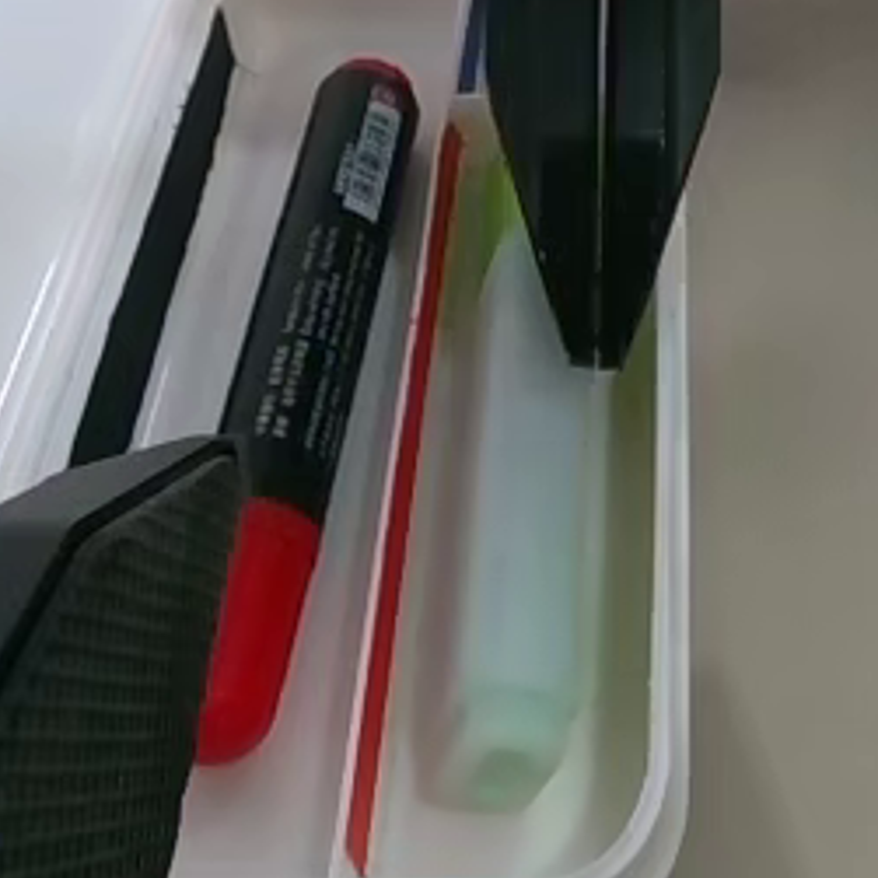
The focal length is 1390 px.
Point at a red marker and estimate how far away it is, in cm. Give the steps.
Position in the image: (288, 404)
Edges: (229, 396), (344, 423)
Size in pixels = √((344 − 229)² + (423 − 396)²) = 118 px
Real size ≈ 1.6 cm
Depth = focal length × real size ÷ size in pixels = 1390 × 1.6 ÷ 118 = 18.8 cm
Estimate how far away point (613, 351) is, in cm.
17.2
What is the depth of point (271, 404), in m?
0.191
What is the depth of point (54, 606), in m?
0.071
